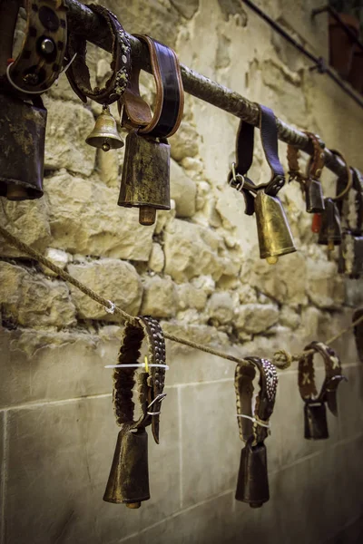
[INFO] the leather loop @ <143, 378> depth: 105.7 cm
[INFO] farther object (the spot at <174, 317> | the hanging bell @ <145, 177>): the spot at <174, 317>
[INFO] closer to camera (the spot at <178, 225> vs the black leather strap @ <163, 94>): the black leather strap @ <163, 94>
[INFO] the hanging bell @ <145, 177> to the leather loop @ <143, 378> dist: 30.3 cm
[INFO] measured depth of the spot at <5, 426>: 119.8 cm
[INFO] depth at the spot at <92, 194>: 137.6 cm
